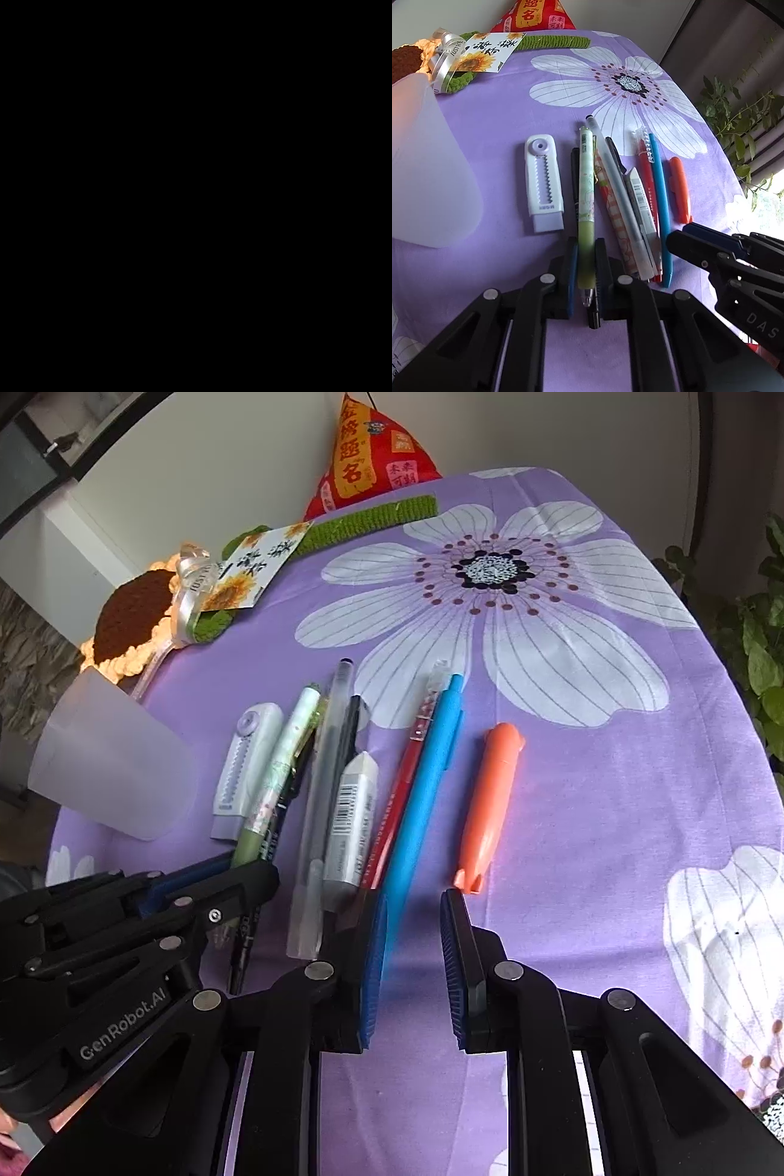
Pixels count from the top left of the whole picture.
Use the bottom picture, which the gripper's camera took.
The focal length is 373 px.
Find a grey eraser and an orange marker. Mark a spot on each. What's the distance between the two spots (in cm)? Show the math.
Grey eraser: pixel (352, 820), depth: about 14.1 cm
Orange marker: pixel (490, 803), depth: about 13.3 cm
Difference in the image plane: about 5.2 cm
Depth difference = 14.1 - 13.3 = 0.8 cm
Distance = sqrt(difference in the image plane^2 + depth difference^2) = sqrt(5.2^2 + 0.8^2) = 5.3 cm
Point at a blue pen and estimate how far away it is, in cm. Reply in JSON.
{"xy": [423, 778], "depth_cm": 14.3}
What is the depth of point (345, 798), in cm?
14.5
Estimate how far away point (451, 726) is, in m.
0.150
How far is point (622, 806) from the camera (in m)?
0.126
